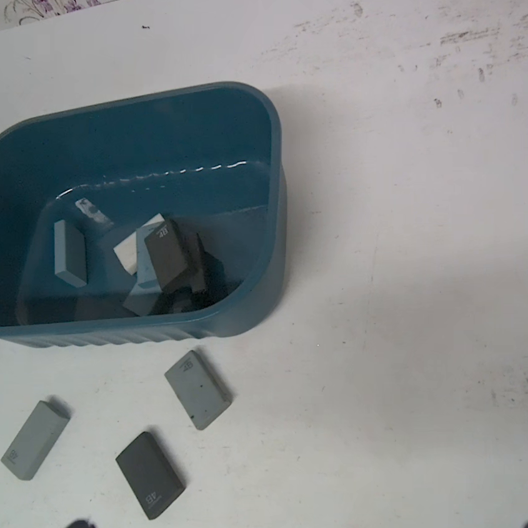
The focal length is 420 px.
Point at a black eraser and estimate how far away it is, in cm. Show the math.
Pixel: (145, 467)
Edges: (131, 443), (168, 506)
Apparent size = sqrt((168 - 131)^2 + (506 - 443)^2) = 73 px
Actual size ≈ 4.5 cm
Distance = focal length * actual size / apparent size = 420 * 4.5 / 73 = 25.9 cm
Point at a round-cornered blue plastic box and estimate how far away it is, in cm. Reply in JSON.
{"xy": [179, 154], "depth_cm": 34.1}
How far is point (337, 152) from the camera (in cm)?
33.2
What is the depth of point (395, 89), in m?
0.341
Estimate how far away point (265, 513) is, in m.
0.250
